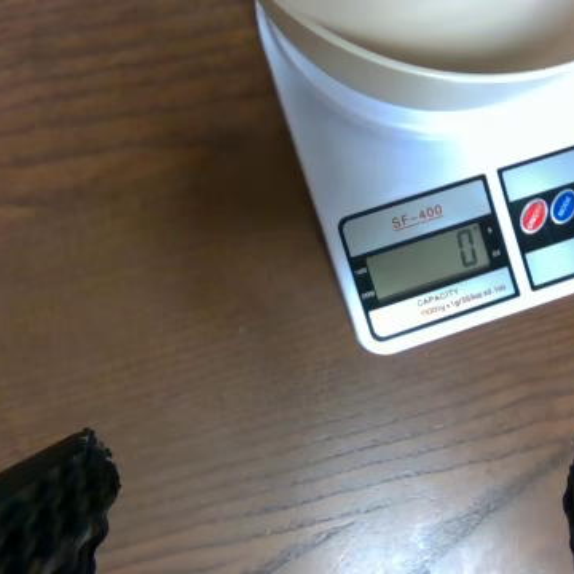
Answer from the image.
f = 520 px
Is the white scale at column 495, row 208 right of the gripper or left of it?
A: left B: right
B
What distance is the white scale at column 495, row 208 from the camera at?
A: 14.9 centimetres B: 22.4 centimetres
B
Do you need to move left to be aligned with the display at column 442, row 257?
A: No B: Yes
A
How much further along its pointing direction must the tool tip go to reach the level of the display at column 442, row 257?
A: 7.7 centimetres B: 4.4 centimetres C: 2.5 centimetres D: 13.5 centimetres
D
